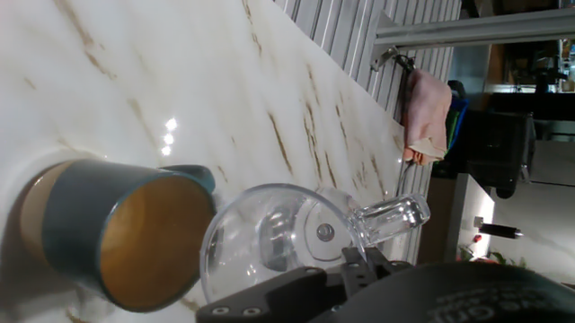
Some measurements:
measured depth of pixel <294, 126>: 51.4 centimetres
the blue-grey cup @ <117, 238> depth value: 31.7 centimetres
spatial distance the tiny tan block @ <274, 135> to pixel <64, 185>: not in the image
